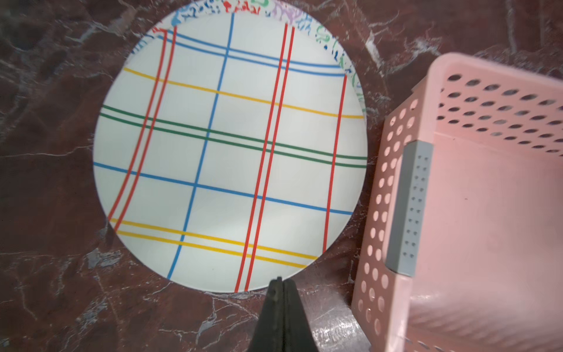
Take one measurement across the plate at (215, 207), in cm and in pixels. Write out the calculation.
Actual size ≈ 25.5 cm
Opposite edges: (94, 150), (366, 143)
Size in pixels = √((366 − 94)² + (150 − 143)²) = 272 px
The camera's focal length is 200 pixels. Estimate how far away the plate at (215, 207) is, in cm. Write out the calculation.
Distance from the camera = focal length × actual size ÷ size in pixels = 200 × 25.5 ÷ 272 = 18.8 cm
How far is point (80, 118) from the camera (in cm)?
20.3
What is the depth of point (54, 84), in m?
0.206
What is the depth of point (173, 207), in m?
0.183
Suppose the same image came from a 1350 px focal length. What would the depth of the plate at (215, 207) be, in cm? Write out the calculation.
Distance from the camera = focal length × actual size ÷ size in pixels = 1350 × 25.5 ÷ 272 = 126.6 cm
